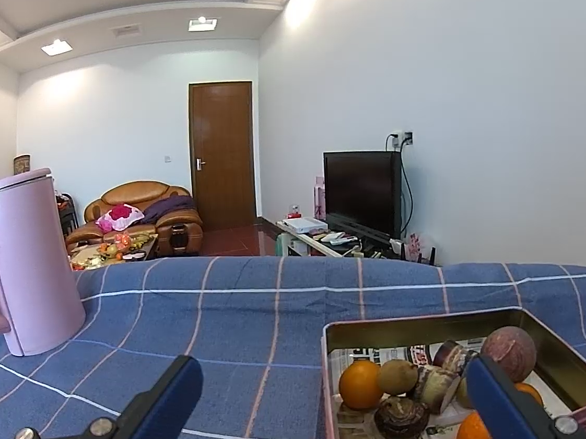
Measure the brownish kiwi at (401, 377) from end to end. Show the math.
Real size ≈ 2.9 cm
Edge pixels: (377, 377), (418, 377)
Size in pixels = 418 - 377 = 41 px
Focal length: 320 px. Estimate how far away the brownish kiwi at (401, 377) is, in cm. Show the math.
Distance from the camera = focal length × real size / size in pixels = 320 × 2.9 / 41 = 22.6 cm
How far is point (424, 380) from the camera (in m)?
0.217
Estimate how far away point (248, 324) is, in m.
0.327
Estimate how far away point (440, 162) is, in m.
1.422
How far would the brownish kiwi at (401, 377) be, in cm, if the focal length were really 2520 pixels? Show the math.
Distance from the camera = focal length × real size / size in pixels = 2520 × 2.9 / 41 = 178.2 cm
